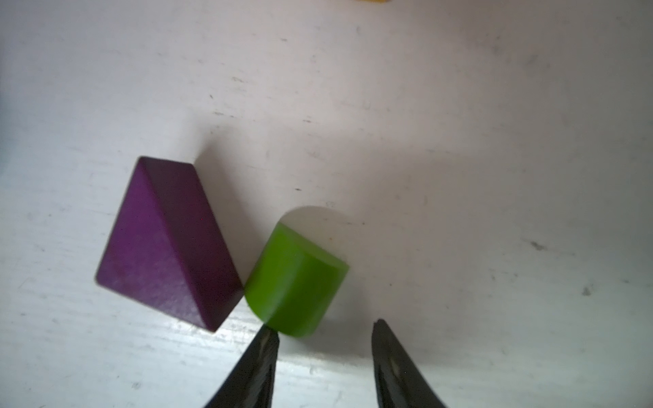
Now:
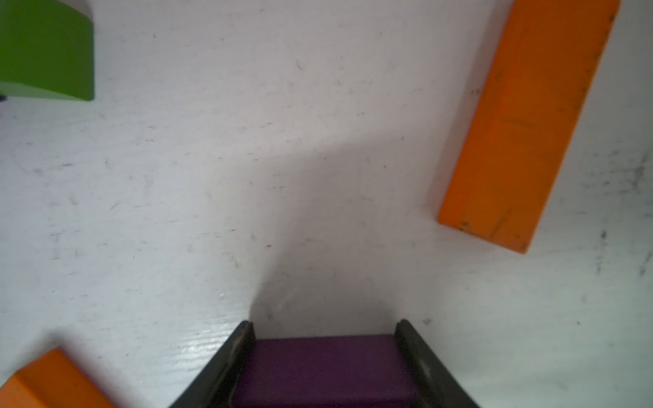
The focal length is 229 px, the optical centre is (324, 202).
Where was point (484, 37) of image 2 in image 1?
out of view
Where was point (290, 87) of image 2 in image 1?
[489, 368]
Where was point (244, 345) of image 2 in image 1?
on the gripper
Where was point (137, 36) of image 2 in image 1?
[378, 285]
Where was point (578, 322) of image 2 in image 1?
out of view
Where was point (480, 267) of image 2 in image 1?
out of view
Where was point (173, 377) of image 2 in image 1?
out of view
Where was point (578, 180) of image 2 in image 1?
out of view
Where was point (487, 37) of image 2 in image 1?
out of view
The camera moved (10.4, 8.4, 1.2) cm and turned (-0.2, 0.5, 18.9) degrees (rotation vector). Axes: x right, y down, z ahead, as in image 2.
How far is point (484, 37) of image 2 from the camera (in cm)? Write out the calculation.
Same point in image 1: out of view, so can't triangulate
Depth by eye ≈ 9.2 cm
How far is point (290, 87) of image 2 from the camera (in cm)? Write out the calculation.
Same point in image 1: (489, 368)
Lens distortion: small, but non-square pixels can throw off triangulation
Depth by eye ≈ 9.1 cm
